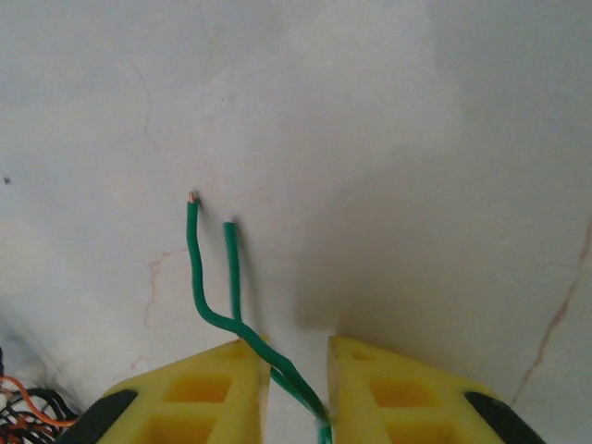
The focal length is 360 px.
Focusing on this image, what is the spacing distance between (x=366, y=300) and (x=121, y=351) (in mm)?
114

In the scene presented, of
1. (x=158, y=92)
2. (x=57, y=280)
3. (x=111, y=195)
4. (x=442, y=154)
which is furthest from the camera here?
(x=57, y=280)

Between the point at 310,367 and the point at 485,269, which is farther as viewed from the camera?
the point at 310,367

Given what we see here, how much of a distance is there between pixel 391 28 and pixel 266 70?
0.03 meters

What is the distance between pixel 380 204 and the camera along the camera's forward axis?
72mm

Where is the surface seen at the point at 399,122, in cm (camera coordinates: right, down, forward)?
(1.9, -1.8, 6.4)

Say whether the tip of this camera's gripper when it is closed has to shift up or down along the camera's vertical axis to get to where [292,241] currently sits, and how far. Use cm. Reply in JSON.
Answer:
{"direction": "up", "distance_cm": 2.9}

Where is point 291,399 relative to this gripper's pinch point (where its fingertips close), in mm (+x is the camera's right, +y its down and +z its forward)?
(-2, 19, 14)

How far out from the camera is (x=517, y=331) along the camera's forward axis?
2.73 inches

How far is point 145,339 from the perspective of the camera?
135 millimetres

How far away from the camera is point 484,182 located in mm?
62

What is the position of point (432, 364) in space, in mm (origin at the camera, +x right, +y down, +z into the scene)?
(31, 32, 81)

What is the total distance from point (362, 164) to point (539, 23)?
0.03 metres

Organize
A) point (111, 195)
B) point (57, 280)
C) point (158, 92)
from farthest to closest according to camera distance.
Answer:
point (57, 280)
point (111, 195)
point (158, 92)

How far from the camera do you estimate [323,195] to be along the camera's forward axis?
77 millimetres

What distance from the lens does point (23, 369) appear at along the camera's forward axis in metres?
0.21

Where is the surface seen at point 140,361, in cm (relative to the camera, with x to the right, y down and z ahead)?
(-6.1, 5.5, 14.3)

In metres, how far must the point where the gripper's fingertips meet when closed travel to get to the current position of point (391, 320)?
0.03

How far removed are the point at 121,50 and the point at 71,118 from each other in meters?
0.03

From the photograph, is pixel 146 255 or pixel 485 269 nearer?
pixel 485 269

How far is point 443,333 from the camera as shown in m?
0.08

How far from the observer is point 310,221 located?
0.266 feet

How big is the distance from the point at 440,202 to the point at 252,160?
1.61 inches

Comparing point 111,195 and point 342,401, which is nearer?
point 342,401

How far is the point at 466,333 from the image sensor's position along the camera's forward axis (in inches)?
2.92

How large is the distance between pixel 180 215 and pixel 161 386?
47 millimetres

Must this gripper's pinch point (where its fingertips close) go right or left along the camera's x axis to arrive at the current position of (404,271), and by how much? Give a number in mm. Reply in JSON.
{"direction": "right", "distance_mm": 22}
